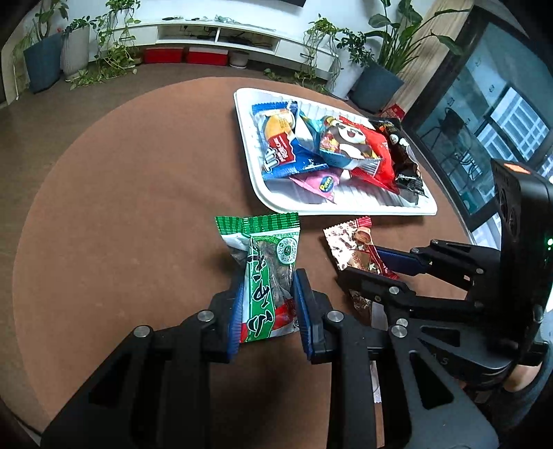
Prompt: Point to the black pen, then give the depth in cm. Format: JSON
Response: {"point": null, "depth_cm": null}

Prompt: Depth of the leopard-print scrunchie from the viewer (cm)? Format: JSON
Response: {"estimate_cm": null}

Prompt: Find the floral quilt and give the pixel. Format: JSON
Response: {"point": null}

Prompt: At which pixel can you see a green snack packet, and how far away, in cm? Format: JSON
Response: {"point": [268, 267], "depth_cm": 11.3}

